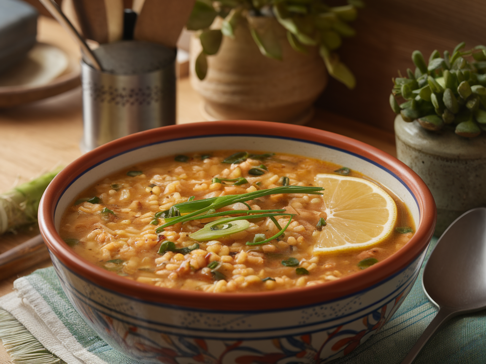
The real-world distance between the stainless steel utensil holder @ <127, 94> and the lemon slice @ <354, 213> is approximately 20.5 centimeters.
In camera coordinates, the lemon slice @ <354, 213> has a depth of 41.9 centimeters.
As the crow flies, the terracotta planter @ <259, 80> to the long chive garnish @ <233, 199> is 18.9 centimeters.
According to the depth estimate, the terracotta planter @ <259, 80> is 58.8 centimeters from the camera.
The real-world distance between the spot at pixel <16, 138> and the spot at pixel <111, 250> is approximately 24.7 centimeters.
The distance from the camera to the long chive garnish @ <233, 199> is 41.6 centimeters.
